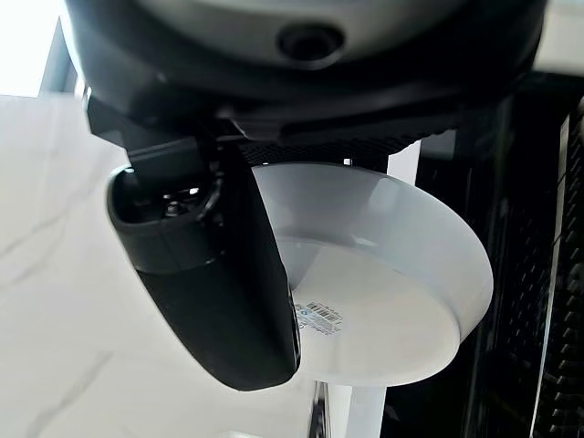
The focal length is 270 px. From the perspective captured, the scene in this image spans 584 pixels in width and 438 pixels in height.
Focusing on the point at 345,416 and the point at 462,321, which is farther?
the point at 345,416

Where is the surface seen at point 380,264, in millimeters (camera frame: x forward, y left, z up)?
(110, -36, -14)

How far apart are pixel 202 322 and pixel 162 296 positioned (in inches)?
0.47

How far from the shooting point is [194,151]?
0.054 m

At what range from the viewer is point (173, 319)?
0.224ft

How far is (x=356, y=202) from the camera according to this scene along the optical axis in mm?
114

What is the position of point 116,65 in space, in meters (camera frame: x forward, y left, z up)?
(0.045, 0.028, 0.027)

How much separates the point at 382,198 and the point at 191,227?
0.084 meters

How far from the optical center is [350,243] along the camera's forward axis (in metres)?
0.110

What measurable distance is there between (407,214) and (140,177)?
9.7cm

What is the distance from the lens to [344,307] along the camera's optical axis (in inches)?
5.16

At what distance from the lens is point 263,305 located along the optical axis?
0.231ft

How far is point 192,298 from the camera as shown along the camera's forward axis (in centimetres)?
6.4

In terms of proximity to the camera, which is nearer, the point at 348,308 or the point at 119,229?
the point at 119,229

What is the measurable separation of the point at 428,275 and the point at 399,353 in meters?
0.057

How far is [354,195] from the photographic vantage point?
11.5 centimetres

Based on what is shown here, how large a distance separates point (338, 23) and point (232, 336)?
7.0 centimetres

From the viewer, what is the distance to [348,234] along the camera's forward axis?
0.363 ft

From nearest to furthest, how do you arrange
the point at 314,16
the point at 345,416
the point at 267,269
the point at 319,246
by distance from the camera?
the point at 314,16 → the point at 267,269 → the point at 319,246 → the point at 345,416

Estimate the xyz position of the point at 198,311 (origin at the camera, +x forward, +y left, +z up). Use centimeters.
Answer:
(6.6, 2.2, -2.0)

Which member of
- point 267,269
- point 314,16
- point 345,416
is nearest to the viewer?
point 314,16

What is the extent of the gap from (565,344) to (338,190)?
1.400 feet

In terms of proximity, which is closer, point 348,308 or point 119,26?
point 119,26
